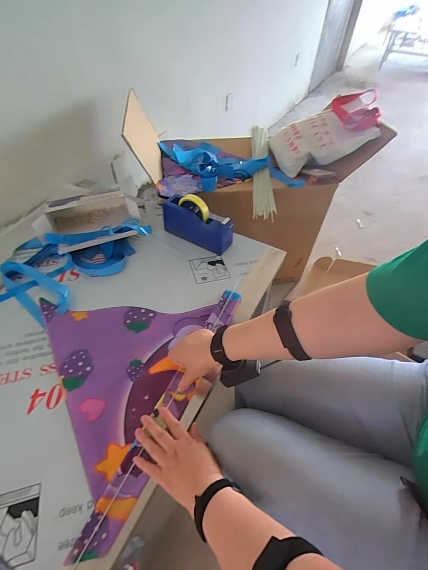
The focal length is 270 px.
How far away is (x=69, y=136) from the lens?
2.958ft

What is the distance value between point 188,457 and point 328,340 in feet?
0.91

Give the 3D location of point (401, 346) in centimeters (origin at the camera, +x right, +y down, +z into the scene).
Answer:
(22.1, 7.3, 32.3)

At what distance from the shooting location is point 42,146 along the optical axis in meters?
0.85

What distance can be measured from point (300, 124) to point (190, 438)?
1004 millimetres

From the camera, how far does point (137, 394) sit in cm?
51.6

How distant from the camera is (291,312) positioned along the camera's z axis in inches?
14.96

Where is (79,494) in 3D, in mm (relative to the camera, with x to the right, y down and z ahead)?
(-206, 322, 420)

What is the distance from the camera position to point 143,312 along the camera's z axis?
2.089 feet

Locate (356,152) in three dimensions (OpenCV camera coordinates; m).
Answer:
(0.459, -0.428, 0.881)

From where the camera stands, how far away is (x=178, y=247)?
777 mm

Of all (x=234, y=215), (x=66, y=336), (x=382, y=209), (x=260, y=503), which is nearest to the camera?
(x=260, y=503)

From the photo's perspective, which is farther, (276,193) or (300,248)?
(300,248)

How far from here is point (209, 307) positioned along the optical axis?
2.124 feet

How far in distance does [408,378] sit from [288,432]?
0.682ft

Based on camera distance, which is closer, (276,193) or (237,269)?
(237,269)

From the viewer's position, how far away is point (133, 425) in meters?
0.48

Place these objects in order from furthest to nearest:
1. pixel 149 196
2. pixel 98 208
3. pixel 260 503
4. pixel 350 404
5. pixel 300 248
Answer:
1. pixel 149 196
2. pixel 300 248
3. pixel 98 208
4. pixel 350 404
5. pixel 260 503

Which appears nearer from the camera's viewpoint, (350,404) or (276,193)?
(350,404)

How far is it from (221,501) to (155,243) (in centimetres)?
60.8

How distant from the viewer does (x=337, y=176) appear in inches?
35.52

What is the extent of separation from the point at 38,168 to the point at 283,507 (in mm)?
1080

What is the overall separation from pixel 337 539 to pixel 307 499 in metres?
0.05
